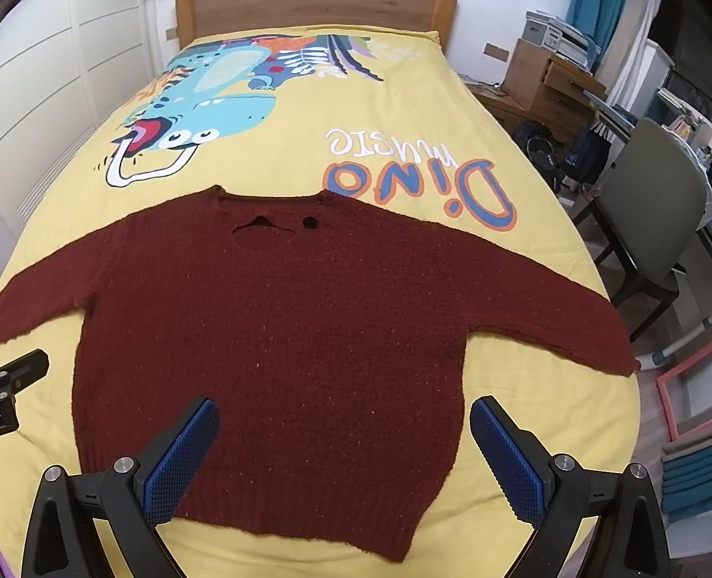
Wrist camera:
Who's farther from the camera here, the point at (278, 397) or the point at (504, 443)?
The point at (278, 397) is the more distant one.
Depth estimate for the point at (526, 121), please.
It's roughly 51.4 in from the lens.
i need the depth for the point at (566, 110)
47.2 in from the camera.
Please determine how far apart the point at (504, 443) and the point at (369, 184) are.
My estimate is 18.1 in.
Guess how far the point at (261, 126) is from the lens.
About 23.1 in.
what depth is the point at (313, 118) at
It's 24.6 in away.
